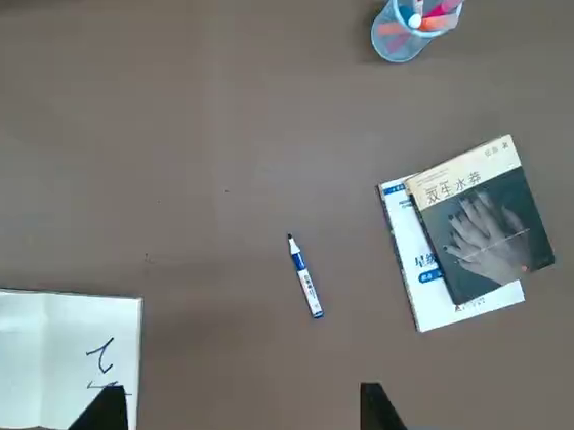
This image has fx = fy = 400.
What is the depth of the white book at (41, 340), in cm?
62.4
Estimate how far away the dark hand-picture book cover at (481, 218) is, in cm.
61.3
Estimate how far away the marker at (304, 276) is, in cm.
62.5
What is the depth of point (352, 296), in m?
0.619
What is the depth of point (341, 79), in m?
0.596
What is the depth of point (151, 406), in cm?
62.2
